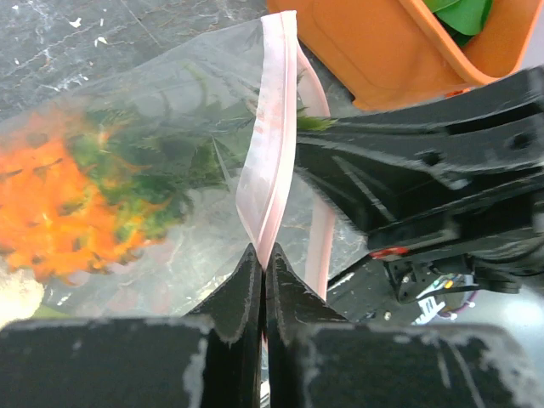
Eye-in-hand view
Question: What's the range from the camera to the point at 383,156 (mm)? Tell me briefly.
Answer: About 166 mm from the camera.

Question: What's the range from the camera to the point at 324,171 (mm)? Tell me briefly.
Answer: About 191 mm from the camera.

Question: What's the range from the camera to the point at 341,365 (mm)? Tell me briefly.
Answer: About 31 mm from the camera.

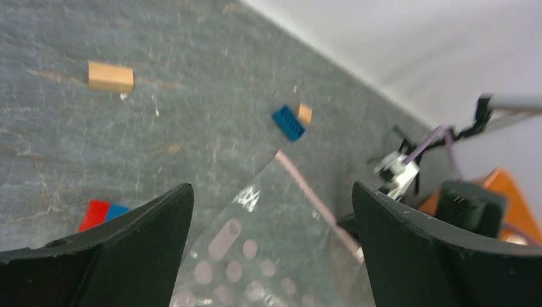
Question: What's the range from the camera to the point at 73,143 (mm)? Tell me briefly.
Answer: About 324 mm from the camera.

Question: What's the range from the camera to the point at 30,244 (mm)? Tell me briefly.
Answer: About 275 mm from the camera.

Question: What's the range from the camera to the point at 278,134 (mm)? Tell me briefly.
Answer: About 507 mm from the camera.

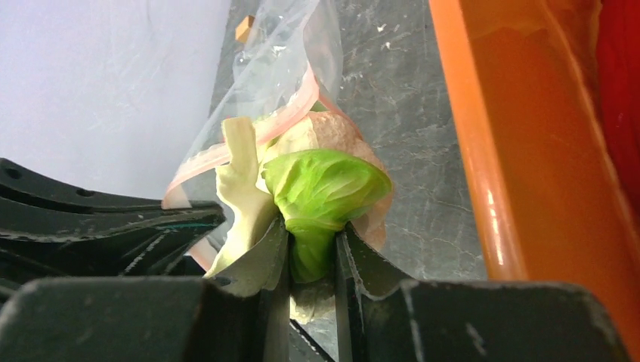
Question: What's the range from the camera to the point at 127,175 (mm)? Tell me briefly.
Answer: About 748 mm from the camera.

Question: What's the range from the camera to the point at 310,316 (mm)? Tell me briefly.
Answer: About 126 mm from the camera.

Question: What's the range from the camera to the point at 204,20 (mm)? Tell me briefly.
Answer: About 770 mm from the camera.

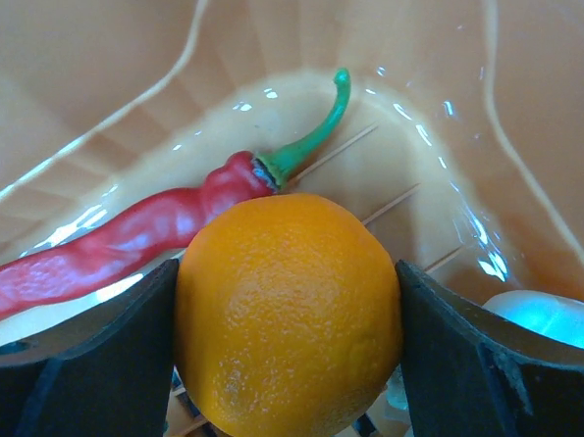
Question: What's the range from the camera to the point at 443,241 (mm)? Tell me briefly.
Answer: About 179 mm from the camera.

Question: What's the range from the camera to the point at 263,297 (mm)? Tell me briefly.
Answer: About 106 mm from the camera.

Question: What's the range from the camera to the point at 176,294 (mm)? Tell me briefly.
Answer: About 121 mm from the camera.

